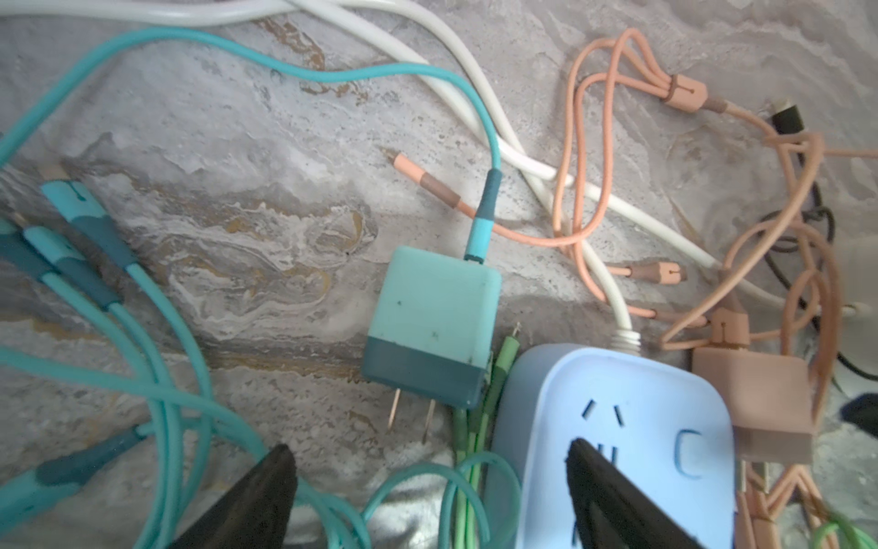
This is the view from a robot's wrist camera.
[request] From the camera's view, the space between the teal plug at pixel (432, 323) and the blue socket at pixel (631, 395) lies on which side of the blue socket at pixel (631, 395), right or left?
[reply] left
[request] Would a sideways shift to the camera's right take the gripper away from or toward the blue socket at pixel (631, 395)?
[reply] toward
